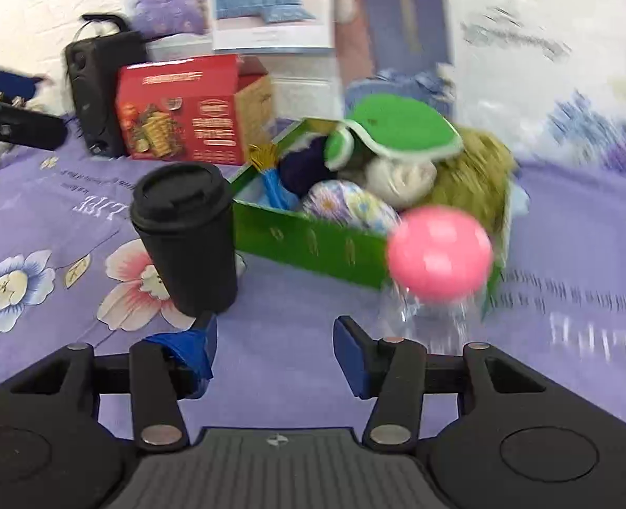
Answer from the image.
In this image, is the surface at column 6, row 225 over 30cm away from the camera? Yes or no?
Yes

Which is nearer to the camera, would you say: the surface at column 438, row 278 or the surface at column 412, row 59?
The surface at column 438, row 278 is nearer the lens.

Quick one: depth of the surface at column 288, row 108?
I'd estimate 60.8cm.

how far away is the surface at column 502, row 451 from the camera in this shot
5.0cm, roughly.

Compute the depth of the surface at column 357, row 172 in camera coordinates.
I'd say 35.7cm.

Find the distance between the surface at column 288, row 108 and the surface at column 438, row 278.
Roughly 48.7cm in a straight line.

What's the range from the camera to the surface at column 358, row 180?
Estimated at 35.6cm.

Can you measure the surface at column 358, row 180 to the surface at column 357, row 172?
About 0.8cm.

